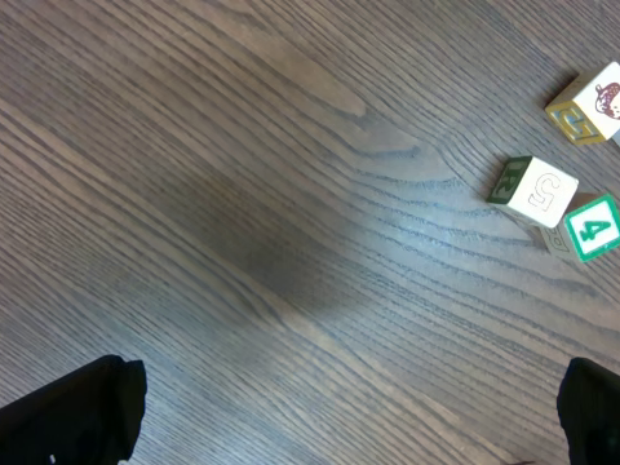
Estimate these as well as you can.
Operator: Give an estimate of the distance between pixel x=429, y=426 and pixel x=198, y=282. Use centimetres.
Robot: 17.3 centimetres.
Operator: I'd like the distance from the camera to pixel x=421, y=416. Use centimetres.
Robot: 26.4 centimetres.
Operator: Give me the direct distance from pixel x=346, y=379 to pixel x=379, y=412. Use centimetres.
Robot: 3.1 centimetres.
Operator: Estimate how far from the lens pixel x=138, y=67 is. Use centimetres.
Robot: 24.2 centimetres.
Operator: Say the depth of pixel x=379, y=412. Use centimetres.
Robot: 26.4 centimetres.
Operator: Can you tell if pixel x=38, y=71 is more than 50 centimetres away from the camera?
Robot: No.
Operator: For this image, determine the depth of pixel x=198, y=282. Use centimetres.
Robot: 25.5 centimetres.
